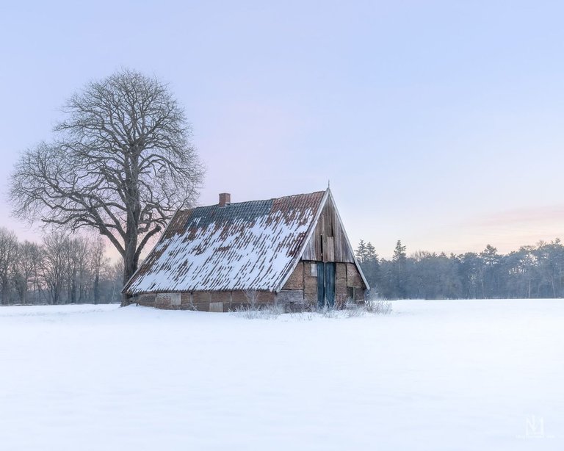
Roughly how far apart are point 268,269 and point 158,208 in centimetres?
1228

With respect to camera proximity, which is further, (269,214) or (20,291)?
(20,291)

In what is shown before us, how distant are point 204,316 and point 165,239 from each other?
1181 centimetres

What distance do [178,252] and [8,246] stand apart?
48.9 meters

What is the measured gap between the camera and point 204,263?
3378 centimetres

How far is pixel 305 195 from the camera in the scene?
33656mm

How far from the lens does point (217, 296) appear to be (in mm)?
31609

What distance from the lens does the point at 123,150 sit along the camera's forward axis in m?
38.7

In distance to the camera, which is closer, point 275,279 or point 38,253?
point 275,279

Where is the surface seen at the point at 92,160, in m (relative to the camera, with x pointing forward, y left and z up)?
(37.75, 11.69, 4.00)

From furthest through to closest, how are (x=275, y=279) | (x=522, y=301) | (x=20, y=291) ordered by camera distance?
(x=20, y=291), (x=522, y=301), (x=275, y=279)

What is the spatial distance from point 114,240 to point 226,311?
471 inches

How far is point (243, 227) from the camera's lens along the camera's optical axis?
3469cm

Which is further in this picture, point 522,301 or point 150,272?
point 522,301

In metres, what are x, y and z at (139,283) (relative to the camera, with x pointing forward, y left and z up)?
(36.88, 8.59, -3.51)

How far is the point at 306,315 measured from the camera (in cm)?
2780

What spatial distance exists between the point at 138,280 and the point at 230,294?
8.74 m

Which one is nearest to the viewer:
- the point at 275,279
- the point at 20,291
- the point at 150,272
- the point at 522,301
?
the point at 275,279

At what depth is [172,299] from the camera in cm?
3412

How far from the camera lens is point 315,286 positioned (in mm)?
31500

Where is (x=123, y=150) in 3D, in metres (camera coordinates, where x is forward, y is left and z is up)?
(38.62, 10.01, 4.70)

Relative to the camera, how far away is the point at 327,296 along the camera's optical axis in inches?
1267

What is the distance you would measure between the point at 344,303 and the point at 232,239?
7.10m
